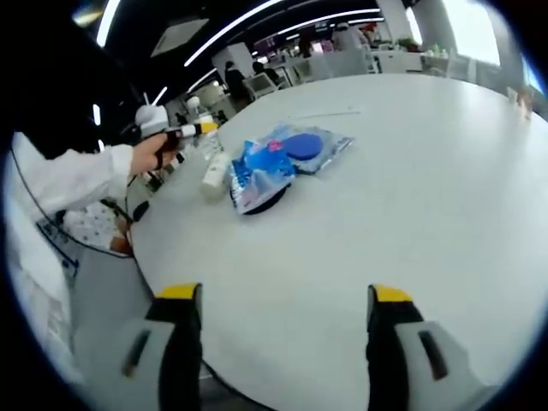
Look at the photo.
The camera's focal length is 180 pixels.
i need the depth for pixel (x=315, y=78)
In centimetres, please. 109.4 centimetres
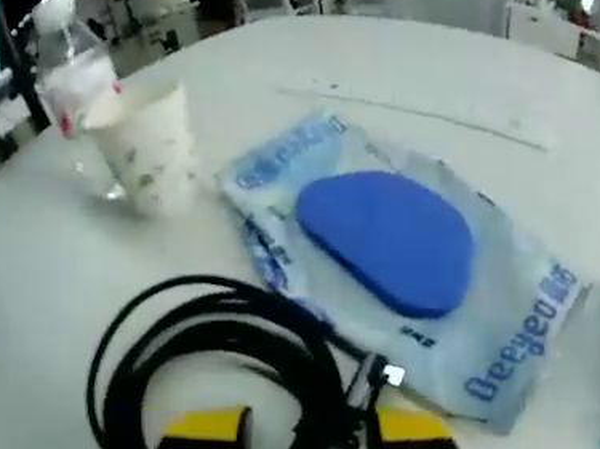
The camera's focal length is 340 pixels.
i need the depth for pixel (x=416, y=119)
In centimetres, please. 28.9 centimetres
